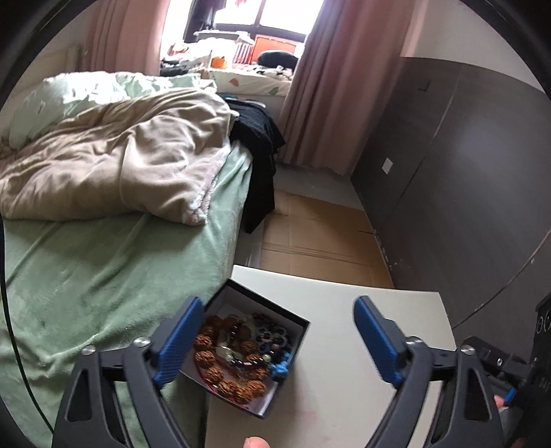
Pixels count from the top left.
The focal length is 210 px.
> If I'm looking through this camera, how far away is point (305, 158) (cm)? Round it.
It's about 151 cm away.
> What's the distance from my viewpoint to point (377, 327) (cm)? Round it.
Approximately 8 cm.
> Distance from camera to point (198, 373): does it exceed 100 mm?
yes
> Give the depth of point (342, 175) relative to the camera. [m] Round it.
Approximately 1.59 m.
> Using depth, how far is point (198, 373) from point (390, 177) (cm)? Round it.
Estimated: 133 cm.
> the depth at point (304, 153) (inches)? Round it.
Depth: 57 in.
